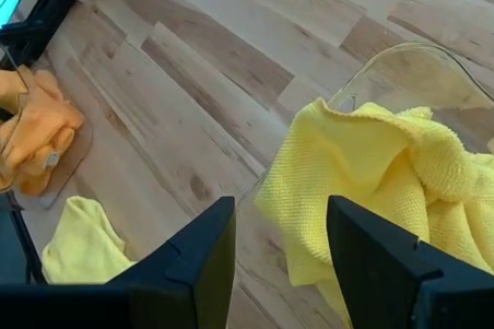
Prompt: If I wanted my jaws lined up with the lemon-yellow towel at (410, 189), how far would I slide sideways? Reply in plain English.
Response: To line the gripper up with the lemon-yellow towel at (410, 189), it needs to move 7.2 cm to the right.

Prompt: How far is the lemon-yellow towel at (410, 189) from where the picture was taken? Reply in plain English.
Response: Looking through the camera, the lemon-yellow towel at (410, 189) is about 18.5 cm away.

